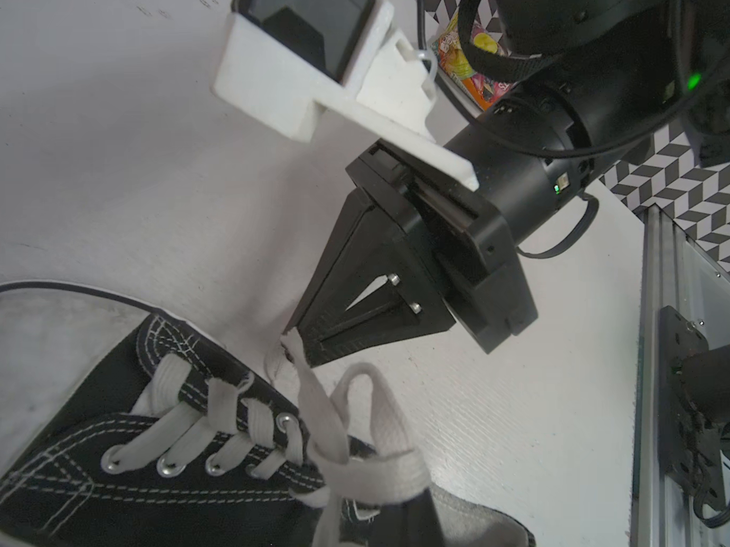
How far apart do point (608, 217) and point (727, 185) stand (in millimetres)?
176

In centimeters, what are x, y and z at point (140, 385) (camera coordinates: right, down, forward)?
(-9.1, 4.3, 15.0)

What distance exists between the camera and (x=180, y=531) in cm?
13.8

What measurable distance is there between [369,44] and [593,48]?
9.3cm

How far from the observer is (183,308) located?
0.193 meters

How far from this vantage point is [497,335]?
0.471ft

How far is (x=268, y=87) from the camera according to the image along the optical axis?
10.1 cm

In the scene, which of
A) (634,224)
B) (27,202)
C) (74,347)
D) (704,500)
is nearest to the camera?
(74,347)

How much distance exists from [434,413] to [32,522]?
187 millimetres

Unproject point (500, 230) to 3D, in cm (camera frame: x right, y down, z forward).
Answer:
(4.5, -1.3, 11.5)

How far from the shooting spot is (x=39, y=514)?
12.4cm

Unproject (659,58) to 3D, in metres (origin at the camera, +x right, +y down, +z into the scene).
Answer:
(0.110, -0.076, 0.128)

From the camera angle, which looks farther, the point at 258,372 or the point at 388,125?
the point at 258,372

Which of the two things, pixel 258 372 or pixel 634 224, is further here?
pixel 634 224

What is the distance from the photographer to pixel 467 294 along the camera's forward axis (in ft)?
0.435

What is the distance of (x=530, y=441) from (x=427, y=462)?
8.9cm

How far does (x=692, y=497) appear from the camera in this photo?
0.895 feet

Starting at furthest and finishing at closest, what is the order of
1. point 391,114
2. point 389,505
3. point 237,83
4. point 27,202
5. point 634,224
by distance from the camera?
point 634,224 → point 27,202 → point 391,114 → point 237,83 → point 389,505

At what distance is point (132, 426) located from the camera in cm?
14.2

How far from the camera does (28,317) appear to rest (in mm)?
154

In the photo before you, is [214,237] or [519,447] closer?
[214,237]

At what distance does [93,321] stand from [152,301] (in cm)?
2.9
